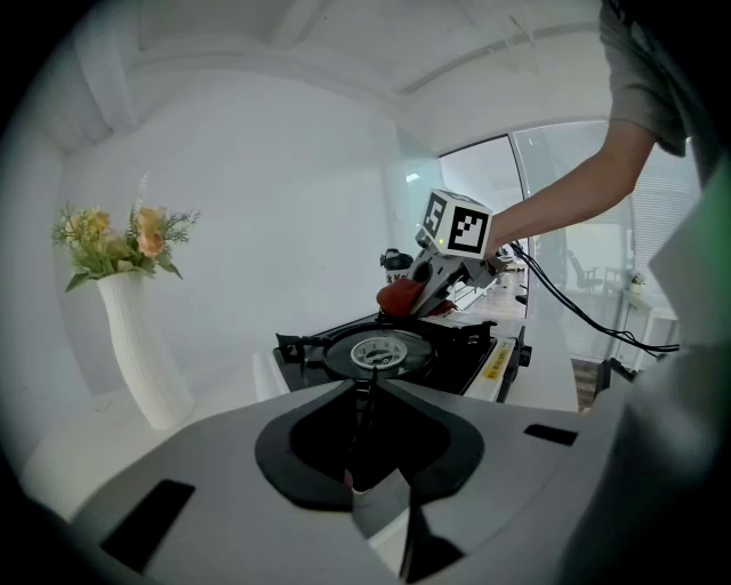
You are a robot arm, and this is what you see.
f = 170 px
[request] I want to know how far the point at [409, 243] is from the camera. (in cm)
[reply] I'd say 144.9 centimetres.
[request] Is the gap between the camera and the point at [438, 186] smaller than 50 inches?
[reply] No
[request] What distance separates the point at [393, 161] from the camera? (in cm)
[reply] It's about 124.5 centimetres away.
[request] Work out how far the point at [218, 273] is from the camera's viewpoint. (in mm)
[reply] I'd say 644 millimetres.
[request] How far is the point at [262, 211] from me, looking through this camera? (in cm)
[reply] Maybe 73.6 centimetres.
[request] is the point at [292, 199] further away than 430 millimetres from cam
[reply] Yes
